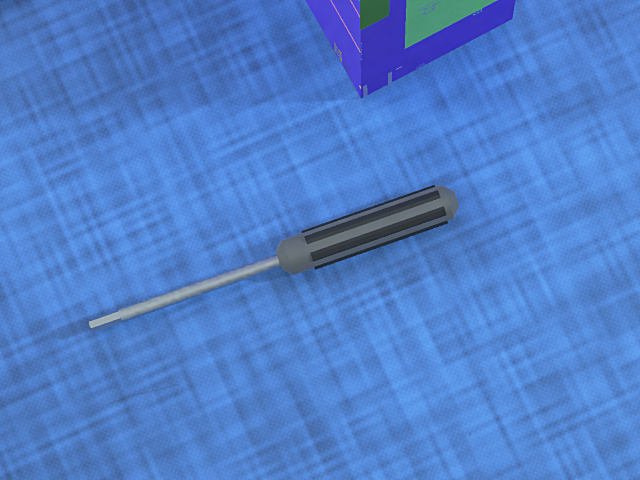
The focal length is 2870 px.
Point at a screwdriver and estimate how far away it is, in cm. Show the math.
Location: (318, 246)
Edges: (90, 326), (456, 198)
Size in pixels = √((456 − 90)² + (326 − 198)²) = 388 px
Physical size ≈ 12.2 cm
Depth = focal length × physical size ÷ size in pixels = 2870 × 12.2 ÷ 388 = 90.2 cm
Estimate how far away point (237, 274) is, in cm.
90.6
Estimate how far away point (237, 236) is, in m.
0.917
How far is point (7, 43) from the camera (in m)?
0.933
